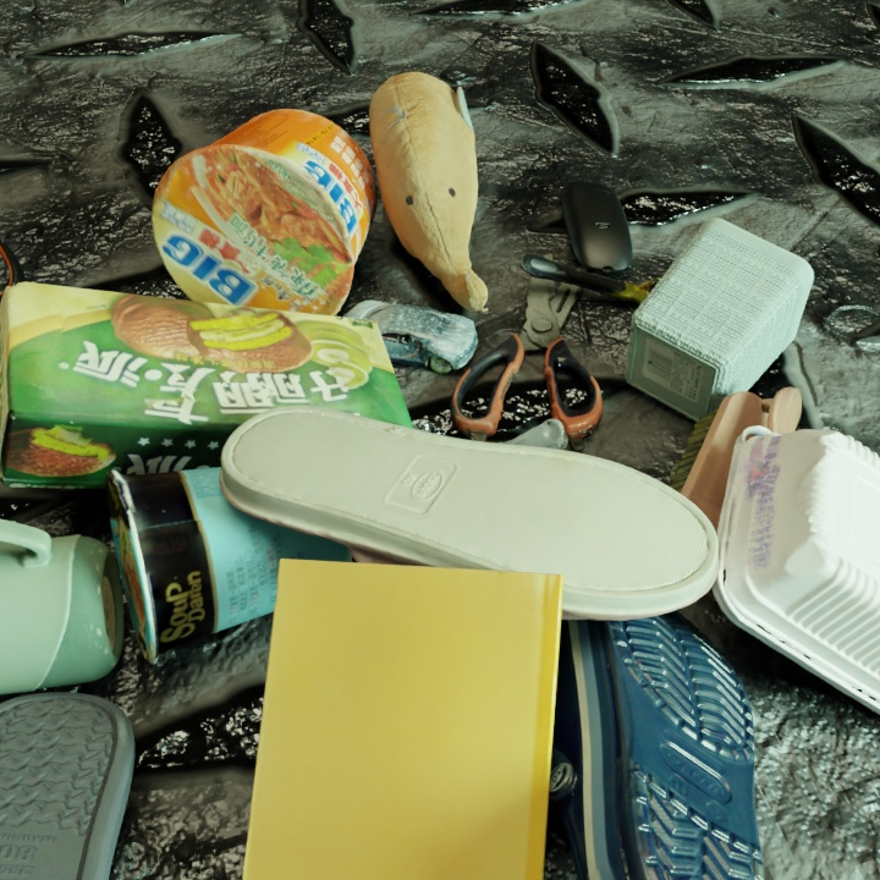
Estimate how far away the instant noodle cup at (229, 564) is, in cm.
64.7
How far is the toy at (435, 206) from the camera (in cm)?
85.7
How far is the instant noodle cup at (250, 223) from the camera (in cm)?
83.3
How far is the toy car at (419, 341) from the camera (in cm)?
82.6
